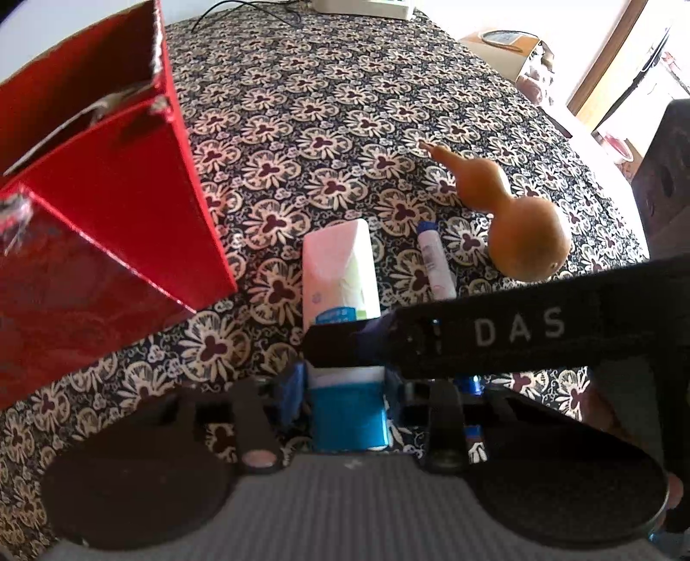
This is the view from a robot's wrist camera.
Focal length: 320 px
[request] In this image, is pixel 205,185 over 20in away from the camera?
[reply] No
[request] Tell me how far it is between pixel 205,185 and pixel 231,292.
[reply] 9.5cm
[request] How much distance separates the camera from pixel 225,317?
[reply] 17.5cm
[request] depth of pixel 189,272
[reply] 13.9cm
